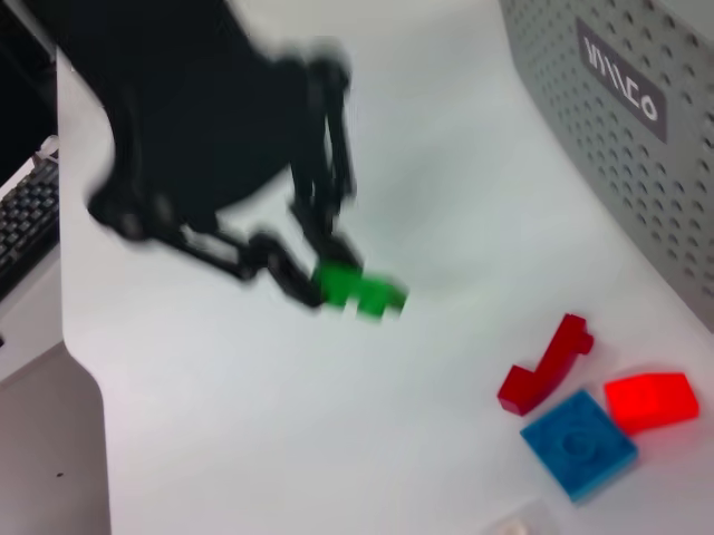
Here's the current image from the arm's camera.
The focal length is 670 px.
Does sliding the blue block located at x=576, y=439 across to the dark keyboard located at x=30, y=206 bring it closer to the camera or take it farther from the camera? farther
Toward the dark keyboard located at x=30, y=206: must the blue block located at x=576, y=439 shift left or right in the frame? left
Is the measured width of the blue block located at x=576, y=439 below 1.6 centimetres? No.
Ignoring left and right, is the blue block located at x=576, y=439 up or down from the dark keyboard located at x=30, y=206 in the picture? down
